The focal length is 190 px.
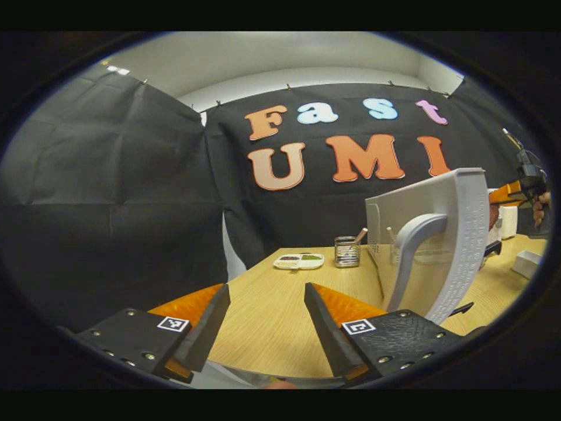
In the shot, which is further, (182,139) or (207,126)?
(207,126)

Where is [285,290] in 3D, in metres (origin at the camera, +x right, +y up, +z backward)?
(0.015, -0.214, -0.403)

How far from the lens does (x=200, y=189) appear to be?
39.84 inches

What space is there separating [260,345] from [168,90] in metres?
2.379

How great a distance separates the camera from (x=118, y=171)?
1.781 ft

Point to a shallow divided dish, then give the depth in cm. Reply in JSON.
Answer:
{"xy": [298, 260], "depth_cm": 62.9}

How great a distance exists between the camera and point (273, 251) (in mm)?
1103

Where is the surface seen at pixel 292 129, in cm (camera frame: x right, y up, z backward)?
(8.2, 56.4, -105.0)

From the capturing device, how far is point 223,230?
44.40 inches

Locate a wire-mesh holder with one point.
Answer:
[347, 251]

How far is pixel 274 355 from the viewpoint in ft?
0.566

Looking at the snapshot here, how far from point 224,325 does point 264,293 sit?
158 millimetres

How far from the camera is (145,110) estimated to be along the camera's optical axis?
741 mm

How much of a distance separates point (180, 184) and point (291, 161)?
612mm

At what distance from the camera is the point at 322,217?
960mm

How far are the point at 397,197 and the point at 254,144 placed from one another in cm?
98.9

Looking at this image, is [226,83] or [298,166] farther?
[226,83]

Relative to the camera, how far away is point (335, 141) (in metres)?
0.931

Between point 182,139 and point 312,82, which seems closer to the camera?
point 182,139
